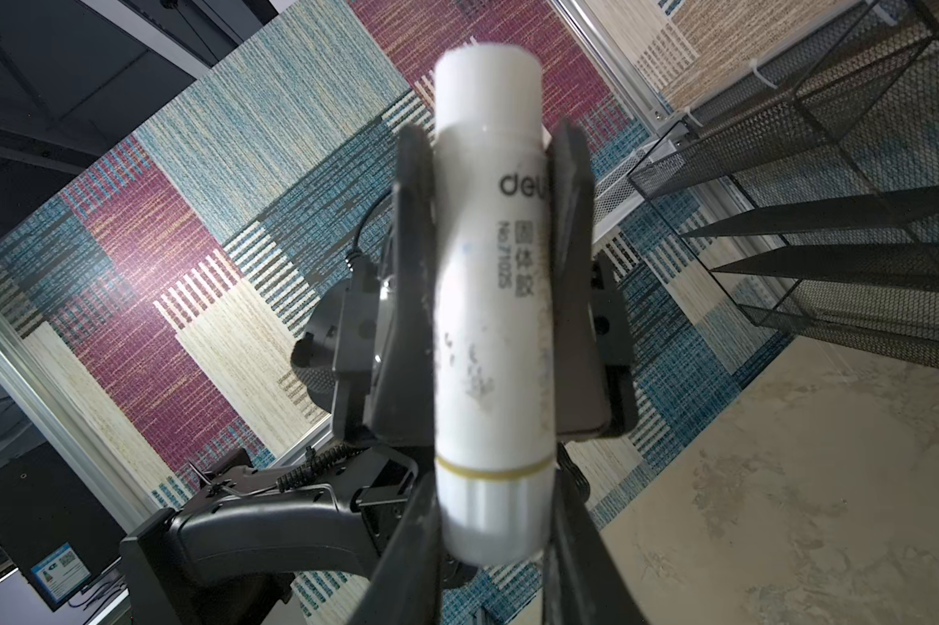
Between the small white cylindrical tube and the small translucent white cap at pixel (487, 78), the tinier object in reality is the small translucent white cap.
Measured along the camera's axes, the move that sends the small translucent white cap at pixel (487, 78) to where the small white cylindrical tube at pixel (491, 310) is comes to 0.1 cm right, 4.1 cm down and 0.3 cm back.
